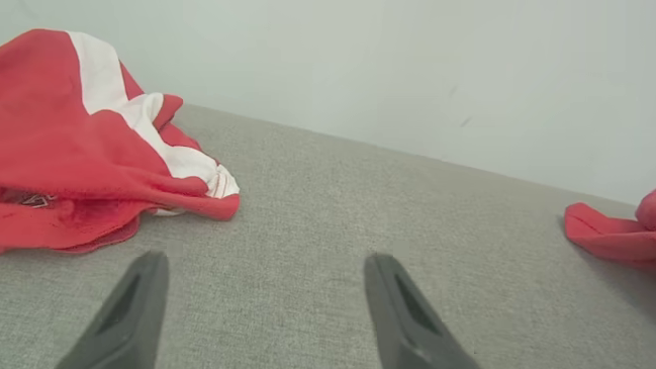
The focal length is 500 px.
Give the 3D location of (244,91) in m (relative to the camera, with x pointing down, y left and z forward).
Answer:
(-0.119, 0.108, 0.634)

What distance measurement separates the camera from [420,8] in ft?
2.019

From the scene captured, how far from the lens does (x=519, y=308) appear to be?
0.289 meters

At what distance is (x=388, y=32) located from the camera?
0.623 metres

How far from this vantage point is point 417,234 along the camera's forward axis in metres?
0.330

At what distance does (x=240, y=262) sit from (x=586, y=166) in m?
0.611

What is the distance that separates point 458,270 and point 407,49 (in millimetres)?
392

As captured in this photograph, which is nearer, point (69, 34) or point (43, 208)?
point (43, 208)

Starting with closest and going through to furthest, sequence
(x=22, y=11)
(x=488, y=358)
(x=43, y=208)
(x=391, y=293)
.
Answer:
1. (x=391, y=293)
2. (x=43, y=208)
3. (x=488, y=358)
4. (x=22, y=11)

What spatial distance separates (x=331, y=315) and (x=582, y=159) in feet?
1.929

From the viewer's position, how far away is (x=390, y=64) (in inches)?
25.18

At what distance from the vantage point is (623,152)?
0.713 meters

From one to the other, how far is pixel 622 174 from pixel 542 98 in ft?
0.558

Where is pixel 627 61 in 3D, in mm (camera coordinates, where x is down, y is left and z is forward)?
(-146, -357, 663)

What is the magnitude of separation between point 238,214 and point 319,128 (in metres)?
0.385

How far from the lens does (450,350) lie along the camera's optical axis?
0.264ft

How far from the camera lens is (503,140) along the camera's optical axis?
0.694 meters

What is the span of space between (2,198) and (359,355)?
0.197 meters

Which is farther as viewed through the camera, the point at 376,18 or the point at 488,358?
the point at 376,18

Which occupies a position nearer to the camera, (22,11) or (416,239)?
(416,239)

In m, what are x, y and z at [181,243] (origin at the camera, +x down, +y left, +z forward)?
(0.031, 0.079, 0.256)

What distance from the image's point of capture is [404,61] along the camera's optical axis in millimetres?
639

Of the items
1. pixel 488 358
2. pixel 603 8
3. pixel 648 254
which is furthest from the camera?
pixel 603 8
